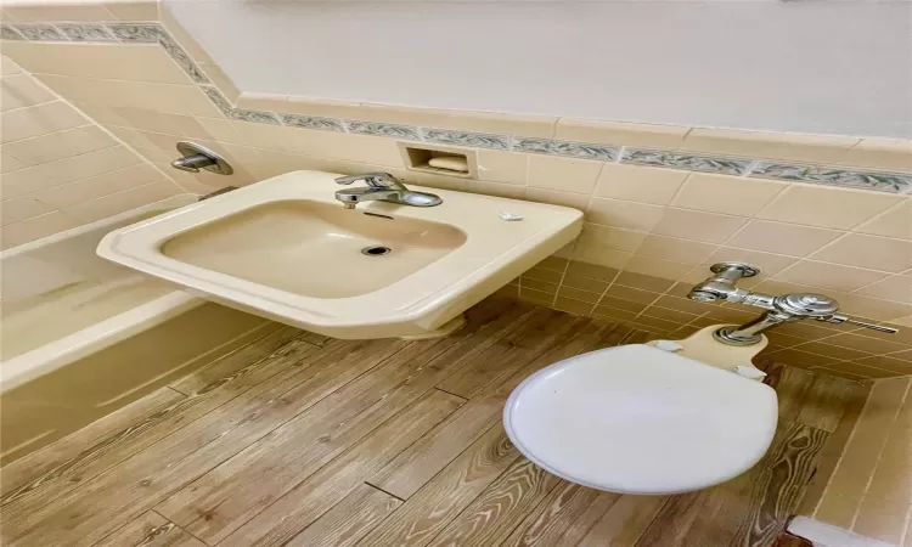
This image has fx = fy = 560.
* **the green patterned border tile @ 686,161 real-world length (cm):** 14.4
